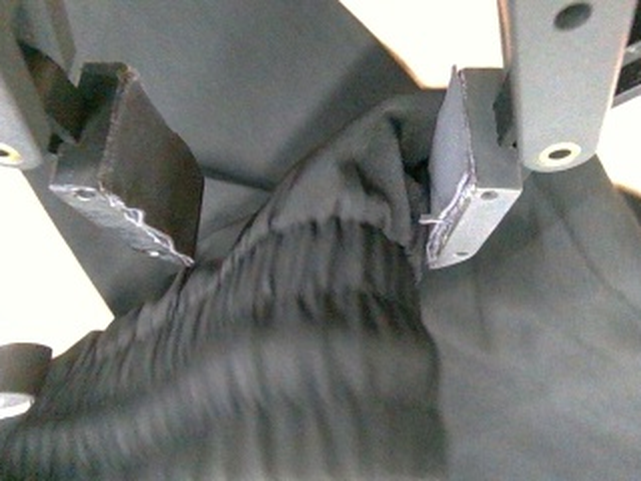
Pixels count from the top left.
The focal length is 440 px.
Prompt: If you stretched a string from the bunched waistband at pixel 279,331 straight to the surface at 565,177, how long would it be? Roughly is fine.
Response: 10 cm

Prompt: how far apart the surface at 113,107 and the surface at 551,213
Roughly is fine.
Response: 13 cm

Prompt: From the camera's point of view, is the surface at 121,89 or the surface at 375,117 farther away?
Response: the surface at 375,117

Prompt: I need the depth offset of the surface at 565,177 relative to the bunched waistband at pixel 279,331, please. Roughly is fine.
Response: 5 cm

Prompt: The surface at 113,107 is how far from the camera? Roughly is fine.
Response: 8 cm

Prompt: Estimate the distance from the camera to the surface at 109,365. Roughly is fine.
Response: 14 cm

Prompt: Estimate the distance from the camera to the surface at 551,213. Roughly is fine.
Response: 14 cm

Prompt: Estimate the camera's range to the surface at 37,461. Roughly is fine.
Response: 14 cm

